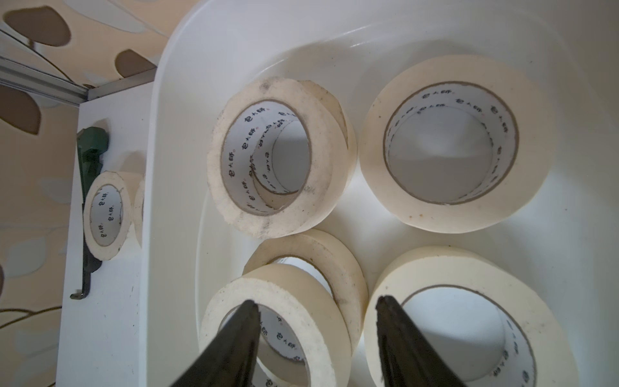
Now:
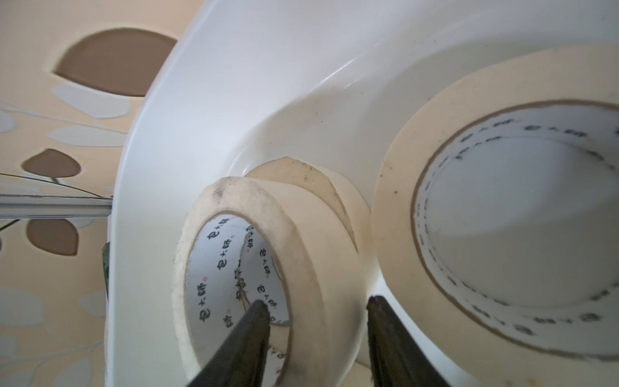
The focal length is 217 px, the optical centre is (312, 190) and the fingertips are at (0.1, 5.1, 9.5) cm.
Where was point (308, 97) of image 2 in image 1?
[329, 42]
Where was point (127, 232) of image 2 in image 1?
[168, 102]
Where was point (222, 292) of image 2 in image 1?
[242, 166]
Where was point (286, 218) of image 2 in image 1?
[318, 108]
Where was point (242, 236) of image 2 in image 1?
[261, 131]
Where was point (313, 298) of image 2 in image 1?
[327, 151]
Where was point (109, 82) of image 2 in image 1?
out of view
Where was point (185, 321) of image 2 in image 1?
[219, 172]
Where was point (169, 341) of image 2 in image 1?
[198, 189]
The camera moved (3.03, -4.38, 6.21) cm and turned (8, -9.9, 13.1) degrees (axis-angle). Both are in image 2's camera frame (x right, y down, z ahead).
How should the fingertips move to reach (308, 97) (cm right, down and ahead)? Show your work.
In image 1: (329, 42)
Lens distortion: small, but non-square pixels can throw off triangulation
Depth ≈ 16.0 cm
Right of the camera ≈ -0.3 cm
Down from the camera ≈ -6.4 cm
From the fingertips = (right, down, depth) − fingertips = (-0.3, -6.4, 16.0) − (0.1, 5.1, 9.5) = (-0.4, -11.5, 6.5) cm
If I closed now, would that point be between the fingertips? no
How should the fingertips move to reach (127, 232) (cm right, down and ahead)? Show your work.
In image 1: (168, 102)
Lens distortion: small
With the camera's turn undone = (168, 102) rotated by (-8, 9.9, -13.1) degrees = (210, 168)
Shift in x = 210 − 127 = 83 px
Pixels from centre = 210 − 312 = -102 px
Depth = (focal length × move right − pixels from centre × move ahead) ÷ shift = (217 × 3.03 − (-102) × 6.21) ÷ 83 = (657.51 − (-633.42)) ÷ 83 = 1290.93 ÷ 83 = 15.6 cm
Right of the camera ≈ -13.4 cm
Down from the camera ≈ 2.8 cm
From the fingertips = (right, down, depth) − fingertips = (-13.4, 2.8, 15.6) − (0.1, 5.1, 9.5) = (-13.5, -2.3, 6.1) cm
If I closed now, would that point be between the fingertips? no
